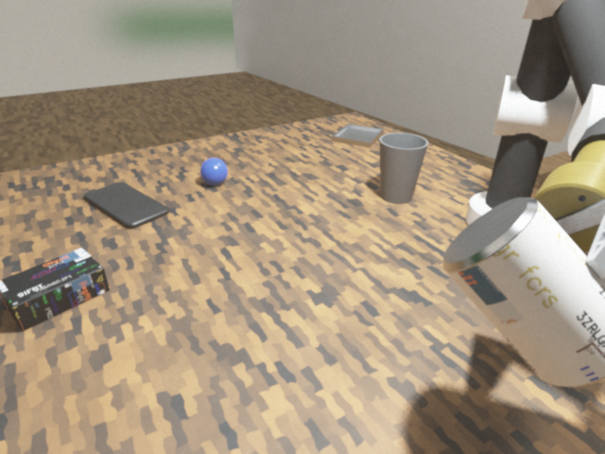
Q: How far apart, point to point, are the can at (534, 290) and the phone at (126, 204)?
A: ~562 mm
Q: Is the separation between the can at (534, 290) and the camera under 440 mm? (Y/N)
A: Y
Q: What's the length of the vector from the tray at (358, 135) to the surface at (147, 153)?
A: ~431 mm
